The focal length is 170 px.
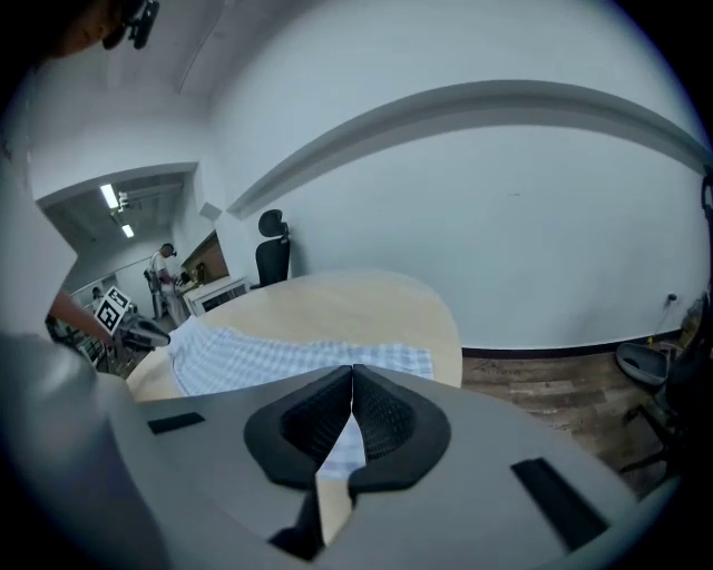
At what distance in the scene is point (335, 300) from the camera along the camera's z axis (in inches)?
19.58

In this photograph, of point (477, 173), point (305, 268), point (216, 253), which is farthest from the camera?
point (216, 253)

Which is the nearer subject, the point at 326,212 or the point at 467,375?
the point at 467,375

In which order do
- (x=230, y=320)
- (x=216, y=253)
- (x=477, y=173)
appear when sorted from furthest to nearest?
(x=216, y=253) > (x=477, y=173) > (x=230, y=320)

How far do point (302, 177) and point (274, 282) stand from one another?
30.64 inches

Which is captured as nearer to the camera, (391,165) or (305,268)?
(391,165)

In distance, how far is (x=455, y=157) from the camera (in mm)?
630

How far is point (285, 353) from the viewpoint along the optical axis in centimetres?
29.1

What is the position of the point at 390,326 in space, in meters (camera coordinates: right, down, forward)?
(0.073, 0.088, 0.320)

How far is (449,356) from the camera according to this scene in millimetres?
216

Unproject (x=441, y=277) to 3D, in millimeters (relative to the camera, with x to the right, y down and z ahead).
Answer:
(495, -20, 881)

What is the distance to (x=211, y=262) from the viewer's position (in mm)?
2614

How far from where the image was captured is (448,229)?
0.779 meters

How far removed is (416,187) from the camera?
77.8 centimetres

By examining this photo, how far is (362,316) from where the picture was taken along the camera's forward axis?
0.378m

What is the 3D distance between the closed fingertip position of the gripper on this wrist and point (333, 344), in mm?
200

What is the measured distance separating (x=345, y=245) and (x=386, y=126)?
2.459 feet

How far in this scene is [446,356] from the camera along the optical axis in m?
0.217

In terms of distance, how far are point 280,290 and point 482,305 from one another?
1072 mm

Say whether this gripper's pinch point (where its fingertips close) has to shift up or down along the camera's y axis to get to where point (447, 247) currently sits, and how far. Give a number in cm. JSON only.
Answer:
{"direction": "up", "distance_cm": 23.0}

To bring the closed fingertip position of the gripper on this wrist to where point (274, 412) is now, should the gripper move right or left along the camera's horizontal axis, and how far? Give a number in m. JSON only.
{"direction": "left", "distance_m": 0.022}

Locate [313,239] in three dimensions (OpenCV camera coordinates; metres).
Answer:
(-0.292, -0.309, 1.226)

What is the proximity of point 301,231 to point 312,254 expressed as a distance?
0.665 feet

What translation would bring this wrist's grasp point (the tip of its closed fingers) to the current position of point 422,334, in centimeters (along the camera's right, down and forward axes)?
(12.9, 4.0, 17.0)

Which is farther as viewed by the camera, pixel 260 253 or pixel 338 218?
pixel 338 218

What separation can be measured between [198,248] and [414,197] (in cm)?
386.7

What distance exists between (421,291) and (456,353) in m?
0.230
